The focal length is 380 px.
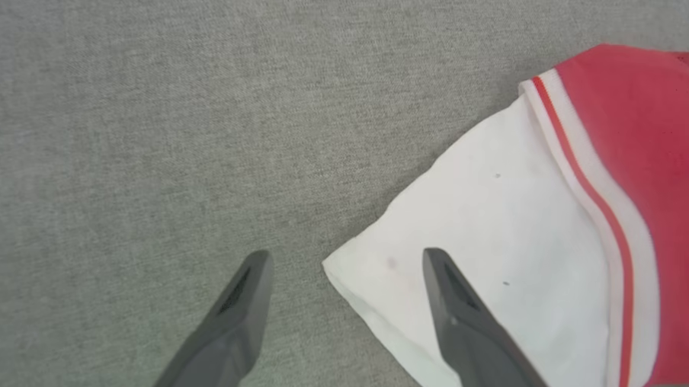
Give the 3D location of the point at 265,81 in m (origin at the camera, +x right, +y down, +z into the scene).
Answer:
(-0.034, -0.049, 0.164)

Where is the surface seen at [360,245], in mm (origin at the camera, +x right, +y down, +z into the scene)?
(6, 22, 156)

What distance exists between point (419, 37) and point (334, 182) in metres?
0.083

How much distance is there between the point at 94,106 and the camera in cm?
15.2

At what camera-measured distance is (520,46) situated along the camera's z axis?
0.189 metres

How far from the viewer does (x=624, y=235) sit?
0.496 feet

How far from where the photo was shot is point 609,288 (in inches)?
6.15

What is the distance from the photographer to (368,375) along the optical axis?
0.154 m

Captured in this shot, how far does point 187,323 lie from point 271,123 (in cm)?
8.7

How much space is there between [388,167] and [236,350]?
0.354 ft

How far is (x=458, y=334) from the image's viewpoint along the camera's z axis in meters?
0.074

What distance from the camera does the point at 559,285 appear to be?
157mm

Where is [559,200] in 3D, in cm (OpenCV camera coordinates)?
(9.4, 0.3, 16.1)

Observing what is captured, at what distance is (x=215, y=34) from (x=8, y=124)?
0.089 meters

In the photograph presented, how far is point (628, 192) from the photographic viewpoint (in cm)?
15.1

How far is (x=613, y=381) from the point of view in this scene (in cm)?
15.6

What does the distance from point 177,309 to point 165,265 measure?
0.018 metres

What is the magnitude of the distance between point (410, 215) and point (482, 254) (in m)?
0.035
